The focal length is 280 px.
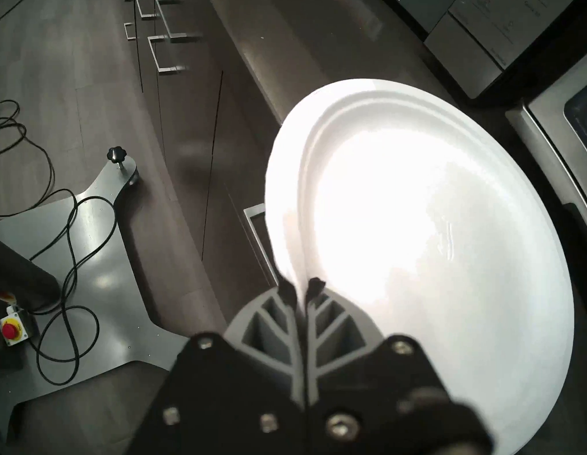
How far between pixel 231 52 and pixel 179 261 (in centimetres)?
82.5

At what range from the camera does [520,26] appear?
0.590ft

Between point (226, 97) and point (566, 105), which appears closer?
point (566, 105)

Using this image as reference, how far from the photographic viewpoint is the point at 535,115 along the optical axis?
0.201 metres

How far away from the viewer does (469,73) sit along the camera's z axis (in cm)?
23.7

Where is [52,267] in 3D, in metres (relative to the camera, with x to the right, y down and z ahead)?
(-0.698, 0.123, 0.729)

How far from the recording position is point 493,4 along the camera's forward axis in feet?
0.622

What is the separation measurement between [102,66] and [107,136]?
0.418 meters

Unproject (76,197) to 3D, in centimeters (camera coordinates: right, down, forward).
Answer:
(-68.7, -9.0, 82.0)

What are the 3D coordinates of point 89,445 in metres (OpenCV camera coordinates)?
(-0.578, 0.624, 0.646)

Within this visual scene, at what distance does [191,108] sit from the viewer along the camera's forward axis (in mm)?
407

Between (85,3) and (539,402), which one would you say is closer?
(539,402)

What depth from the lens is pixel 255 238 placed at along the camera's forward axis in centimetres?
27.8

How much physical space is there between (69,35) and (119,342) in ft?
4.819

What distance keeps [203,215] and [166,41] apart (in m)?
0.327

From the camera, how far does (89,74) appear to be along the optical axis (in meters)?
1.076

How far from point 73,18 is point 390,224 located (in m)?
1.936

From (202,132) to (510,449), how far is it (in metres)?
0.446

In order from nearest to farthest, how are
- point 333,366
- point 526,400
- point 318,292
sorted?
point 333,366 → point 318,292 → point 526,400

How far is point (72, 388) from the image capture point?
68.3cm

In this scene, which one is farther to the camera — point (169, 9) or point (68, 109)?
point (68, 109)

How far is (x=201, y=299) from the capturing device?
2.941 feet

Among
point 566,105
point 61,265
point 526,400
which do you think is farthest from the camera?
point 61,265
